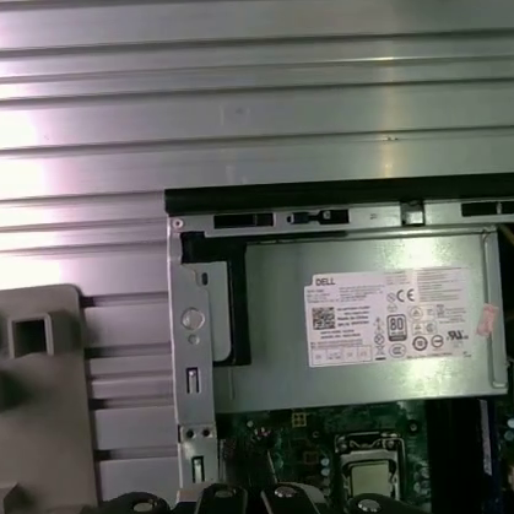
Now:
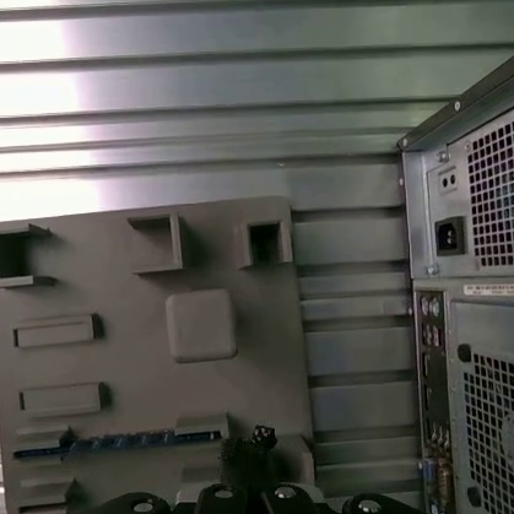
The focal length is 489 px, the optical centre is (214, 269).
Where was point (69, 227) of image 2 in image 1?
out of view
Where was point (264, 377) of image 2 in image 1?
[51, 452]
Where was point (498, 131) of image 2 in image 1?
hidden
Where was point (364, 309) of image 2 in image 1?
[150, 389]
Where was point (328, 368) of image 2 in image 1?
[114, 443]
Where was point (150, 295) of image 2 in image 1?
out of view
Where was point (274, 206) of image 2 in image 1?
[62, 294]
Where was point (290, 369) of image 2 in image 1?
[76, 445]
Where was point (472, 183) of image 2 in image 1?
hidden
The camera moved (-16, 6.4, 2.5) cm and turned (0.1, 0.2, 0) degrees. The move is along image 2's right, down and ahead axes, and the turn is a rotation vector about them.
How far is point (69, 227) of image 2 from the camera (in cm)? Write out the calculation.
In image 1: out of view, so can't triangulate
Depth ≈ 34.1 cm
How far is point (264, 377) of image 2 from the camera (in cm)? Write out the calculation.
In image 1: (51, 452)
Lens distortion: small
With the camera's turn undone = (51, 452) rotated by (-0.1, -0.2, 0) degrees = (49, 453)
Disparity in x = 49 − 264 = -215 px
Pixels from centre = 49 − 214 = -165 px
Depth = (focal length × move right − pixels from centre × move ahead) / disparity = (489 × (-16) − (-165) × 2.5) / (-215) = (-7824 − (-412.5)) / (-215) = -7411.5 / (-215) = 34.5 cm
